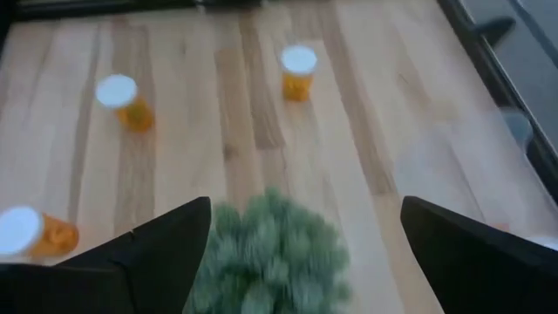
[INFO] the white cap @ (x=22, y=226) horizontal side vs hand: Left.
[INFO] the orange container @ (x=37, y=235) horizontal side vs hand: Left.
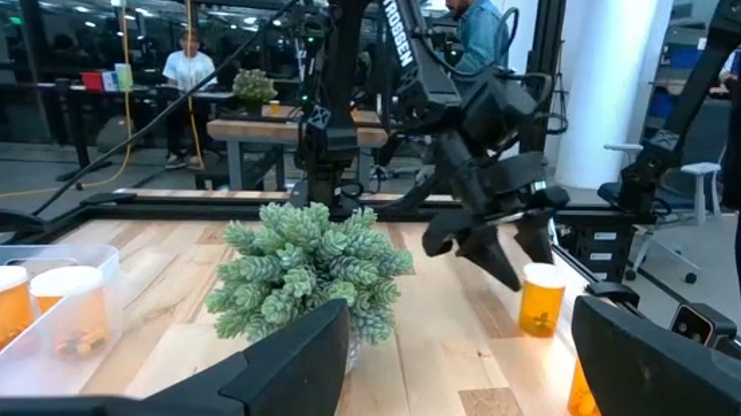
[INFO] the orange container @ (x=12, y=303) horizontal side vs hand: Left.
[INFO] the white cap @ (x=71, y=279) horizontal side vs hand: Left.
